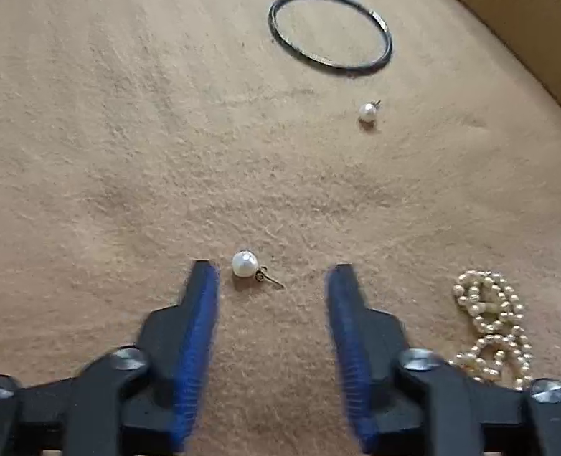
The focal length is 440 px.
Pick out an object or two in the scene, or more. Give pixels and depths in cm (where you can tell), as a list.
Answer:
- pearl earring (243, 265): 14.8 cm
- cardboard box (547, 27): 22.0 cm
- pearl necklace (493, 325)
- black bangle (329, 32)

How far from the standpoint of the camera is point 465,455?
0.058m

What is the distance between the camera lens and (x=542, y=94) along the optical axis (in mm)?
245

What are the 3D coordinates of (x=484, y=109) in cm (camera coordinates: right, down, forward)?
(11.5, -6.3, 22.1)

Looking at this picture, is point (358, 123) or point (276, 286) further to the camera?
point (358, 123)

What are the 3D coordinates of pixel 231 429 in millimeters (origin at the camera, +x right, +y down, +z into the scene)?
(-15, 63, 127)

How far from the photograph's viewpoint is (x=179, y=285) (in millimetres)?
144

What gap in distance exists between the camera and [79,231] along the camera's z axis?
0.144 metres

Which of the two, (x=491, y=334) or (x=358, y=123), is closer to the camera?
(x=491, y=334)

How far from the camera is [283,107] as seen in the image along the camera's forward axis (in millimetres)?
190

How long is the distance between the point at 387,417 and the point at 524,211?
161 millimetres

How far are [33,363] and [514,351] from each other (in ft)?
0.571

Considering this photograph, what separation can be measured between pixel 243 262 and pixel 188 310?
0.054m

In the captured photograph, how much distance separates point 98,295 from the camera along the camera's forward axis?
0.136m

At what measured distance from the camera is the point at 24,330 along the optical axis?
0.407ft

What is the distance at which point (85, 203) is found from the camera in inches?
5.87

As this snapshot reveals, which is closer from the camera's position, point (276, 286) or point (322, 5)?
point (276, 286)
